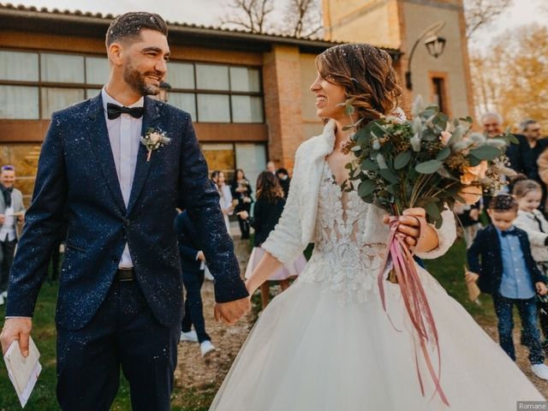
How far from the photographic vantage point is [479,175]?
1.99 meters

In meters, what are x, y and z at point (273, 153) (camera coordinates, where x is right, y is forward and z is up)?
(-0.01, 15.88, 1.80)

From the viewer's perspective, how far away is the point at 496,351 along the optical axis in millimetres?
2256

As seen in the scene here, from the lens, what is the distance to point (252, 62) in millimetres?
15977

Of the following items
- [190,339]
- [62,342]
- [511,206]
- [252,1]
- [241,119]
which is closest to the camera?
[62,342]

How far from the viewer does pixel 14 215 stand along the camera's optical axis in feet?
24.2

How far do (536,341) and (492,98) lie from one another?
29869mm

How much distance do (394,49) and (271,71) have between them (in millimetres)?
4983

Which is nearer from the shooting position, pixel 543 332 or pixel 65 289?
pixel 65 289

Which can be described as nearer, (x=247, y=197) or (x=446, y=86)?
(x=247, y=197)

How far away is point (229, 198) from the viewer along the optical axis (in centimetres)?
1130

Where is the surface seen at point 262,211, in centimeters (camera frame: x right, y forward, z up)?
(-17, 676, -8)

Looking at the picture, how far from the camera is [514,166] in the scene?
23.4 ft

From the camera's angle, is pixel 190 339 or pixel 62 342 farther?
pixel 190 339

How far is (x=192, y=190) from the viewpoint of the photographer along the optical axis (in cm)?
246

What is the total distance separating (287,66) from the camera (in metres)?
15.8

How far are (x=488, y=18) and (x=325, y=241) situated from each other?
98.6ft

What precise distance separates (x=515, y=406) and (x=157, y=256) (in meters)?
1.83

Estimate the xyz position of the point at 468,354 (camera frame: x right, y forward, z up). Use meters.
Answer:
(0.93, 2.17, -0.71)

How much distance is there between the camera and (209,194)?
2.47 m

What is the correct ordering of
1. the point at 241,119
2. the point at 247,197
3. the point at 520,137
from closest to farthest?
the point at 520,137
the point at 247,197
the point at 241,119

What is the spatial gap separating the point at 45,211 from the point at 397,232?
1705 mm

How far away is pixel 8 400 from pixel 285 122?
12.6 m
